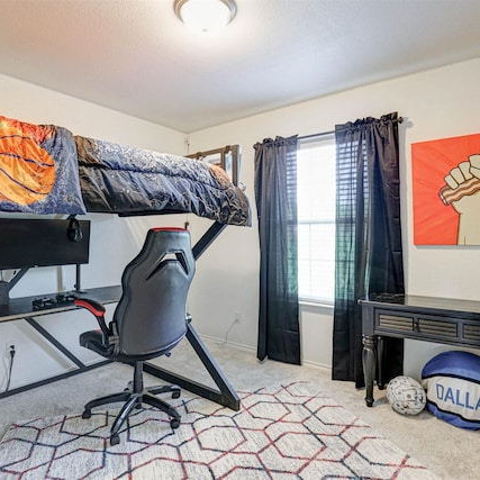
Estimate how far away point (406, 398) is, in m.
2.350
